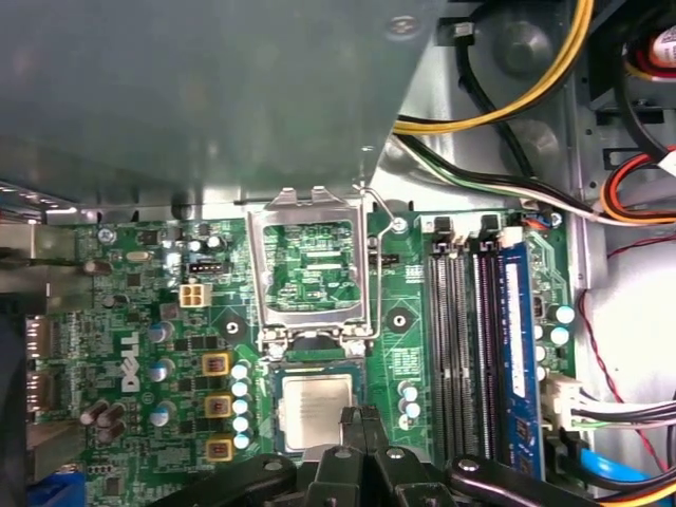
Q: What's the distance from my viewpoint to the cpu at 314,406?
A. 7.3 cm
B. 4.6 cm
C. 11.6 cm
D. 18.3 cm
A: D
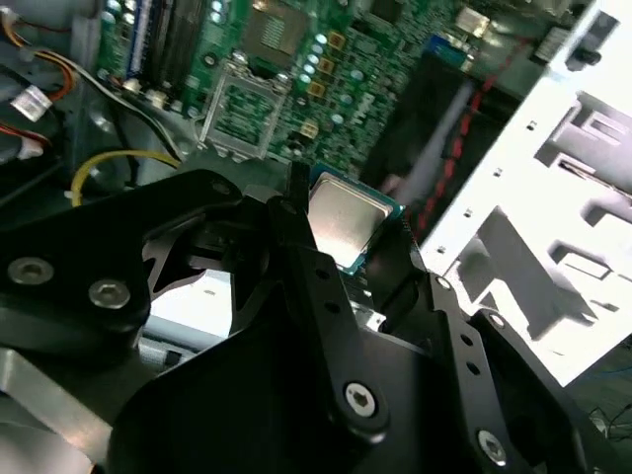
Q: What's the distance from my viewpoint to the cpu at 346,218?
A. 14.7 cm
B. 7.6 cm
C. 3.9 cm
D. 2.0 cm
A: A
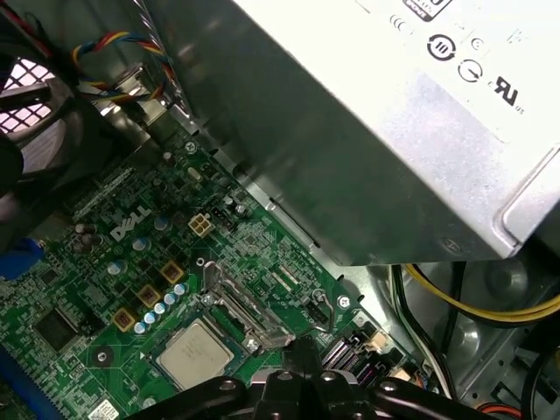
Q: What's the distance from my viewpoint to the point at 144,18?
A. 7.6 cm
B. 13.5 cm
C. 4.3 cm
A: B
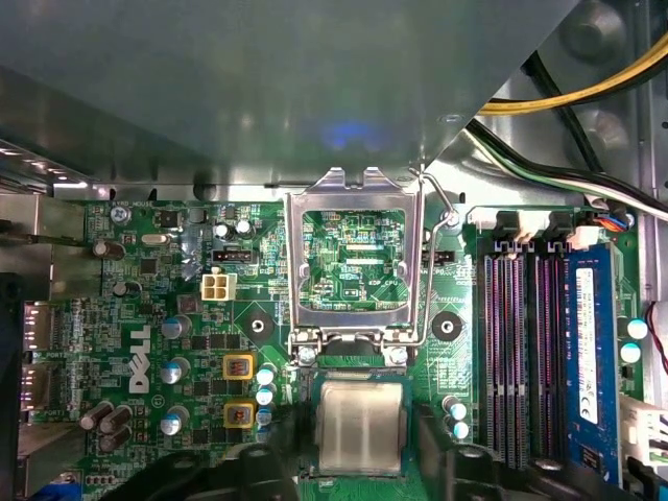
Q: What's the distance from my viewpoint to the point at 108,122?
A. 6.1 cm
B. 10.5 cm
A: B
